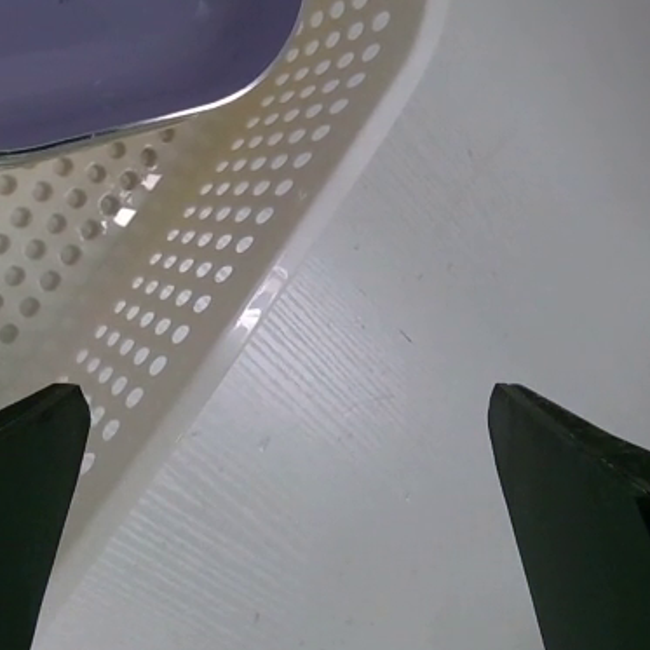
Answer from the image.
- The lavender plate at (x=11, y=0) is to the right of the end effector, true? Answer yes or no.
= no
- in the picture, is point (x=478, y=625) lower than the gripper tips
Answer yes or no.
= yes
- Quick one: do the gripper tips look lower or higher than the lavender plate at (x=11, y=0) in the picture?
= lower
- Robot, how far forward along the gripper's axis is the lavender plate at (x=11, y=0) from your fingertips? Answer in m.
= 0.105
